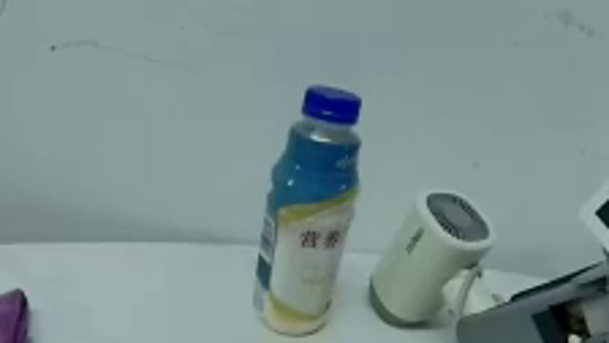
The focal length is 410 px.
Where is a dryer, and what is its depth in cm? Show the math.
Location: (428, 257)
Edge pixels: (393, 243), (471, 282)
Span in pixels = sqrt((471 - 393)**2 + (282 - 243)**2) = 87 px
True span ~ 7.2 cm
Distance = focal length * true span / span in pixels = 410 * 7.2 / 87 = 33.9 cm
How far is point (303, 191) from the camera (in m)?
0.29
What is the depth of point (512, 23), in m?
0.43
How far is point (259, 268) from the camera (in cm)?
32.5
